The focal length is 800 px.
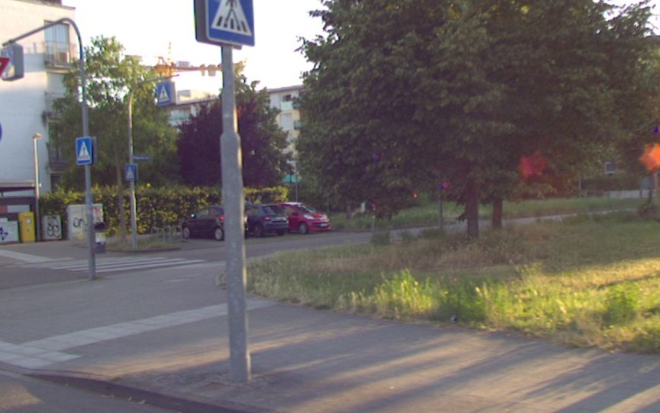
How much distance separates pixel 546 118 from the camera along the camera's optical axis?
16.9 metres

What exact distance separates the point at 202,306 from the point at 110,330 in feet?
6.64

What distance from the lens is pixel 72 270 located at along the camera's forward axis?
2253 cm

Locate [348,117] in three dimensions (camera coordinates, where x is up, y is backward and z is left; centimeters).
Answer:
(173, -1597, -35)

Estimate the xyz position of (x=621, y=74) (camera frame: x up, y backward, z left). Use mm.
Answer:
(2463, -15764, -5575)

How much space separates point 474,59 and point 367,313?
6267 millimetres

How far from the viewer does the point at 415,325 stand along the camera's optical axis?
29.5ft

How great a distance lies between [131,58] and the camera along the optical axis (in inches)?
1218

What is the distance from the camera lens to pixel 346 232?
38.6 metres

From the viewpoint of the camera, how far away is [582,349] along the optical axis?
7.31 meters

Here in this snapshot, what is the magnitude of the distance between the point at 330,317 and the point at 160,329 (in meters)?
2.13

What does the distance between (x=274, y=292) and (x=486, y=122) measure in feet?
18.6

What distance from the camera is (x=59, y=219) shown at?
34.7 metres

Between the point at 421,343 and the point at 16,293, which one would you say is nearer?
the point at 421,343

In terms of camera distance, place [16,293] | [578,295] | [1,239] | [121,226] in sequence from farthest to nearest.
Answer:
[121,226] > [1,239] > [16,293] > [578,295]

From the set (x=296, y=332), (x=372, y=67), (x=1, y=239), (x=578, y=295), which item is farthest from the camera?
(x=1, y=239)

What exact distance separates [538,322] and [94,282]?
39.6 feet

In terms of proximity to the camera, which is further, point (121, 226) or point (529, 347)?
point (121, 226)

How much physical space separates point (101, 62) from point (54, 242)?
8.81 m

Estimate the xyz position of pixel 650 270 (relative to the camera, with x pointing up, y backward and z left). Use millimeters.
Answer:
(-1085, -14265, -5557)

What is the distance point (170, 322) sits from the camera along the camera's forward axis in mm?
10482

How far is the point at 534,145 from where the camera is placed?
16719mm

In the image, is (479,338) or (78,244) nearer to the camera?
(479,338)
